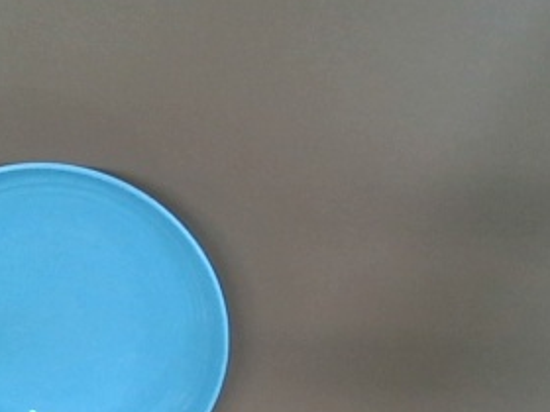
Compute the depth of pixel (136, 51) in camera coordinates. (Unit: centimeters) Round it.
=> 40 centimeters
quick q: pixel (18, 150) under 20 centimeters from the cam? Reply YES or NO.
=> NO
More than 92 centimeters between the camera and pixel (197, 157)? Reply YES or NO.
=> NO
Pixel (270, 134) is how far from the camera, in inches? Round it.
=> 16 inches
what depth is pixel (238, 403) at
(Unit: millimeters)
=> 446 millimeters
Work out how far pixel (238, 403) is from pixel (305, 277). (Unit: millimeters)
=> 87 millimeters
